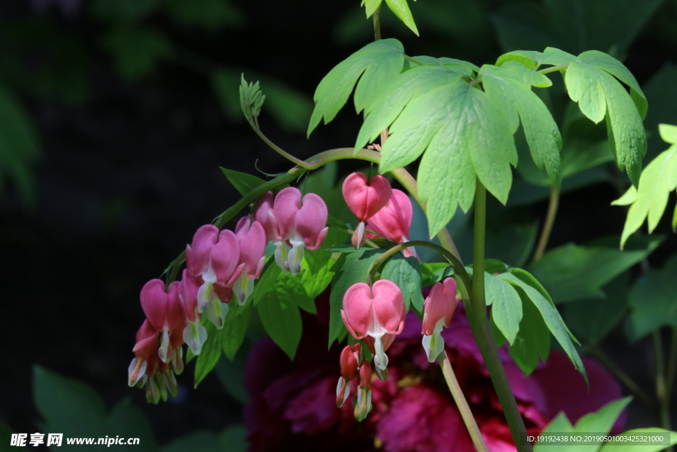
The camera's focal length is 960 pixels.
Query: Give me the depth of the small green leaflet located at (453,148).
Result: 0.36 meters
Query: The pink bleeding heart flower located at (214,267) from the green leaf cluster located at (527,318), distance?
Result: 0.15 meters
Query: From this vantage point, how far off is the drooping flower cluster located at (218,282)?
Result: 0.39 meters
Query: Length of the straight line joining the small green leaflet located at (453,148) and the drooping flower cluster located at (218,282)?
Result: 0.11 meters
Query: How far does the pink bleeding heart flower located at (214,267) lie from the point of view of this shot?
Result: 0.39 meters
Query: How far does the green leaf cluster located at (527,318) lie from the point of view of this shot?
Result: 0.44 meters
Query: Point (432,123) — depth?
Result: 0.37 meters
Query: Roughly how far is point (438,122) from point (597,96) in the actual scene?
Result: 0.07 meters
